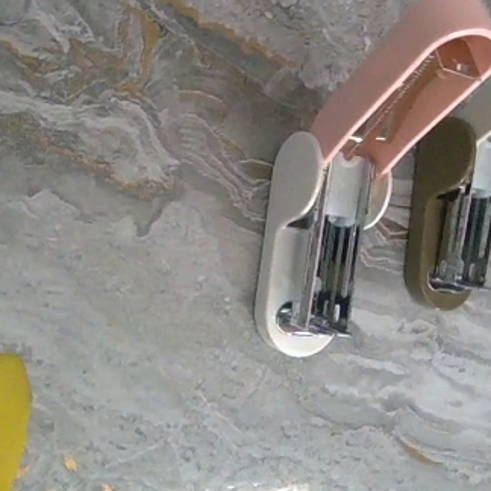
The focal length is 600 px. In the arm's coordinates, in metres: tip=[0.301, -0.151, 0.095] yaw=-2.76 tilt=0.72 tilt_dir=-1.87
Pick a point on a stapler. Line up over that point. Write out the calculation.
Stapler: pixel (440, 50)
Where the gripper would land: (133, 315)
Offset right in the picture ≈ 0.054 m
Offset up in the picture ≈ 0.065 m
Picture right, in the arm's axes = (cos(yaw), sin(yaw)) = (cos(-2.76), sin(-2.76)) = (-0.928, -0.372)
Picture up, in the arm's axes = (-sin(yaw), cos(yaw)) = (0.372, -0.928)
Move = offset right * picture right + offset up * picture up = 0.054 * (-0.928, -0.372) + 0.065 * (0.372, -0.928) = (-0.026, -0.080) m
Target = tip + move = (0.301, -0.151) + (-0.026, -0.080) = (0.275, -0.231) m
Length of the move = sqrt((-0.026)^2 + (-0.080)^2) = 0.084 m
Lined up before moving (within 0.02 m)? 0.084 >= 0.02, so no
